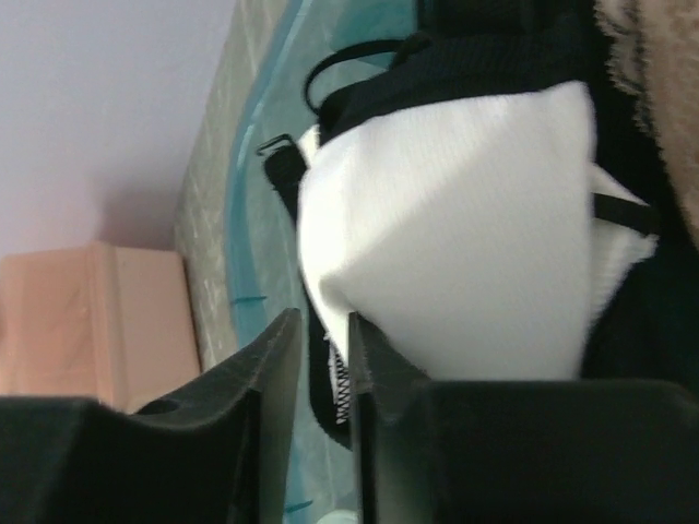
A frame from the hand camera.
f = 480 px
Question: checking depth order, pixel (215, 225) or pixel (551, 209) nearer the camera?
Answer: pixel (551, 209)

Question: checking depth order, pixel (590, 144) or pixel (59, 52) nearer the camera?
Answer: pixel (590, 144)

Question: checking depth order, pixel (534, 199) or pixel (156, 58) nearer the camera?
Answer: pixel (534, 199)

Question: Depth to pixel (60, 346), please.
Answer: 0.513 m

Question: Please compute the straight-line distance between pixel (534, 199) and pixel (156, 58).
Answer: 0.488 m

